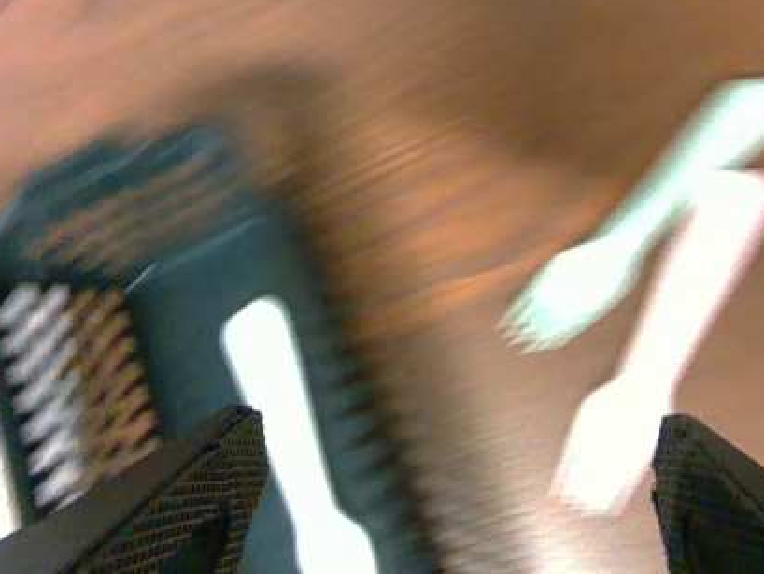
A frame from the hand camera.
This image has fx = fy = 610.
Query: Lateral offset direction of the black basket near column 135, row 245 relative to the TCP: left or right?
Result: left
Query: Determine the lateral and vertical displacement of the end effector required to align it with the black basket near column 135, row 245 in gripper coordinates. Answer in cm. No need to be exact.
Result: 15 to the left, 5 down
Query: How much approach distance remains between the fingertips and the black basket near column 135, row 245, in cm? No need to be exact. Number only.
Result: 19
